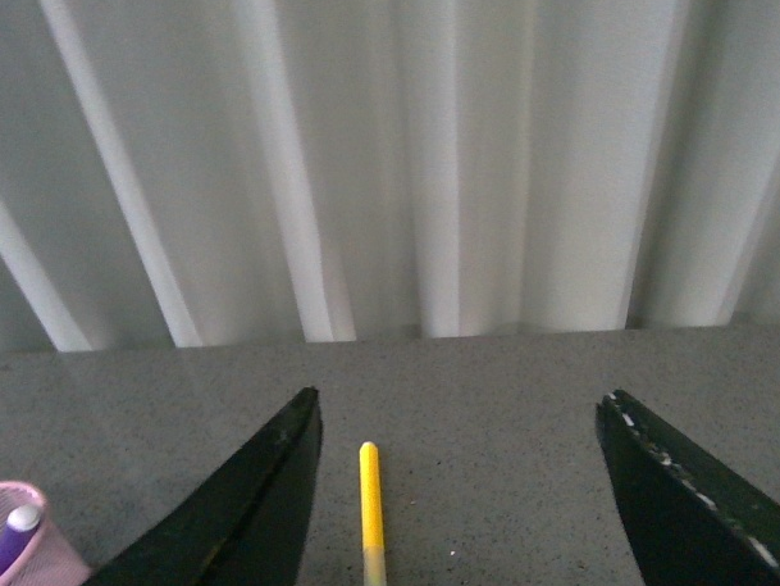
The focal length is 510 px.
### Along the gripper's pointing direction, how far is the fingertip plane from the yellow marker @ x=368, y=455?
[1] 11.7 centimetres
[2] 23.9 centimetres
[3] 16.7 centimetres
2

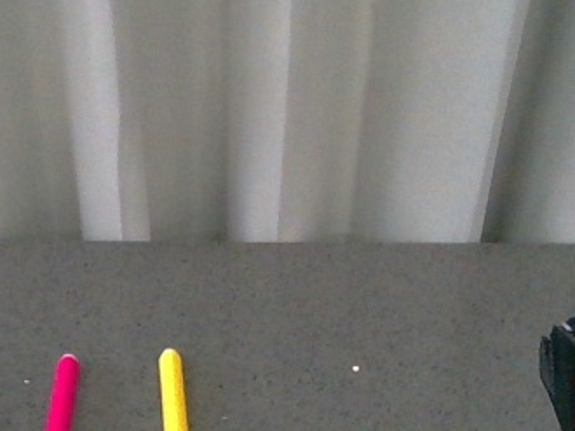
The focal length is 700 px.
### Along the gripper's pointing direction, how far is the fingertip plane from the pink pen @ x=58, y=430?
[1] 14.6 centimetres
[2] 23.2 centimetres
2

